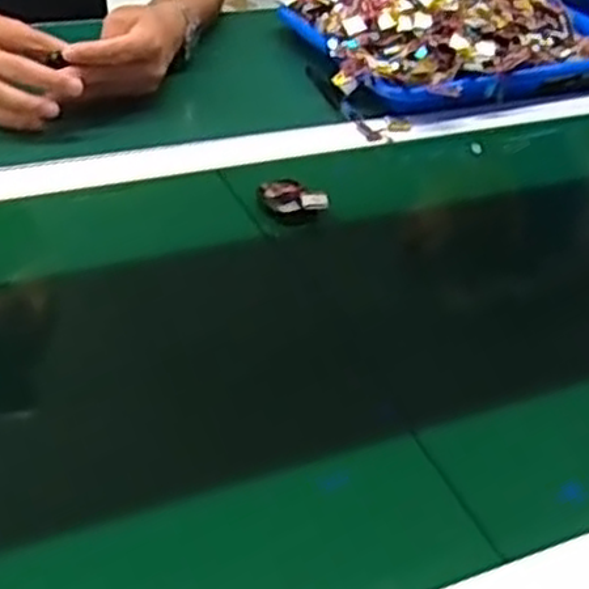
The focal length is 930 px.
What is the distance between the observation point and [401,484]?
501 millimetres

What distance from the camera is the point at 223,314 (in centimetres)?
150.8

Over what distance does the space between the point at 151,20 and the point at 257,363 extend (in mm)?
814

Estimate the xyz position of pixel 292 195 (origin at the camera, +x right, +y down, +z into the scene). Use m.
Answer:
(-0.001, -0.075, 0.706)

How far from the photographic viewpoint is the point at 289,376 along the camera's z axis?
5.055 ft

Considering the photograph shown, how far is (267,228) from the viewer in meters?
0.678

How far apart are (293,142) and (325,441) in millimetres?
847

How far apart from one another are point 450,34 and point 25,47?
15.51 inches

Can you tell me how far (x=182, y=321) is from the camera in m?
1.506

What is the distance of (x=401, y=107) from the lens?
820mm

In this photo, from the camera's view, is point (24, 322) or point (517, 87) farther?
point (24, 322)

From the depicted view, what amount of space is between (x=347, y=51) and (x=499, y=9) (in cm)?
20.0

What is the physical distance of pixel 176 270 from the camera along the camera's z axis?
147.7 centimetres

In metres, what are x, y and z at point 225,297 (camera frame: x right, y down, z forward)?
(-0.110, 0.005, 1.504)

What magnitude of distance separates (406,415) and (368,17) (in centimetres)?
85.8

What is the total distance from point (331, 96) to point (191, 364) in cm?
75.8

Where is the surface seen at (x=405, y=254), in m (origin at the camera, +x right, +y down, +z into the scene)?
(0.181, -0.066, 1.523)

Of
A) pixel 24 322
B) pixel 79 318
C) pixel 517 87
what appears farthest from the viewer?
pixel 79 318

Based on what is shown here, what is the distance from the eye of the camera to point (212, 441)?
1.542m

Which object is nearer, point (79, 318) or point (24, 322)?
point (24, 322)

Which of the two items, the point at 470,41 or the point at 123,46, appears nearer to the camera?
the point at 123,46

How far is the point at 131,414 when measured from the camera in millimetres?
1521

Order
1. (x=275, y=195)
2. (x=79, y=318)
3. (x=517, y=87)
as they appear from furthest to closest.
(x=79, y=318), (x=517, y=87), (x=275, y=195)
